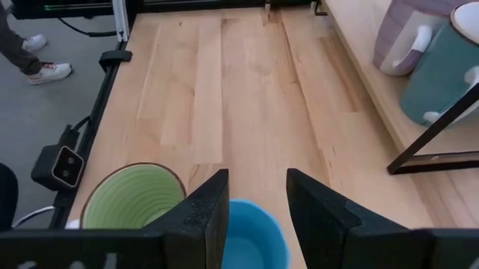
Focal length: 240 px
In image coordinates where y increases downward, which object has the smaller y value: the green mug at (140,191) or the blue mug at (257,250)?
the green mug
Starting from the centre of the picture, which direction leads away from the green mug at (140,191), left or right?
right
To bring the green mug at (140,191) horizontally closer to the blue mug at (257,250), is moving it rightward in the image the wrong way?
no
